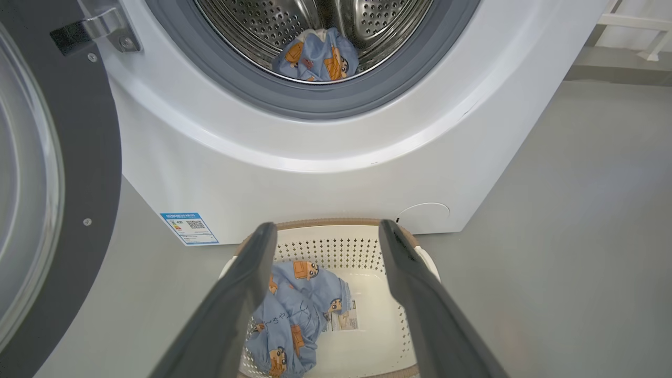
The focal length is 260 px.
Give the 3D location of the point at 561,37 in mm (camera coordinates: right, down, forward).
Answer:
(229, -144, 243)

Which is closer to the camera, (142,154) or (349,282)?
(142,154)

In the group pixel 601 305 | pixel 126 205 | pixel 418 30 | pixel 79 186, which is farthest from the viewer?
pixel 126 205

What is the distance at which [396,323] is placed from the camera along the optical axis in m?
0.418

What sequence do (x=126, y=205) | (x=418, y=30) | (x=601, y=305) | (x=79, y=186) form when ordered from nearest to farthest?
(x=79, y=186) < (x=418, y=30) < (x=601, y=305) < (x=126, y=205)

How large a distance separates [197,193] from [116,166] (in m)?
0.147

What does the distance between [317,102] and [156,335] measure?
1.517 ft

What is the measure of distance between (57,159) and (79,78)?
0.217 ft

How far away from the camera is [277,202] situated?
41.6 cm

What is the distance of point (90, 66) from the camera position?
201 millimetres

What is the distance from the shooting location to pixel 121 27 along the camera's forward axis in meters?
0.221

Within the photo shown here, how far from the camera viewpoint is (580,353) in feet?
1.256

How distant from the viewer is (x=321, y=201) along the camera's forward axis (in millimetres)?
421

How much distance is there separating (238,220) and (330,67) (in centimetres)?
29.8

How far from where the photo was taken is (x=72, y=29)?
182mm

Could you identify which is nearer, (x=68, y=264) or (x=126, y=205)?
(x=68, y=264)

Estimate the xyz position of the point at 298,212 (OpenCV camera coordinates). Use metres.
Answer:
(-0.060, 0.055, 0.443)

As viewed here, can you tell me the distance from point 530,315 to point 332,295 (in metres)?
0.345

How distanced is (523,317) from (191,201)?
23.12 inches

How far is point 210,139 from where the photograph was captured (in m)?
0.319

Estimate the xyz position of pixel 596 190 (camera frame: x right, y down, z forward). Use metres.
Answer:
(0.666, 0.023, 0.616)

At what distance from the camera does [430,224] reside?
501mm
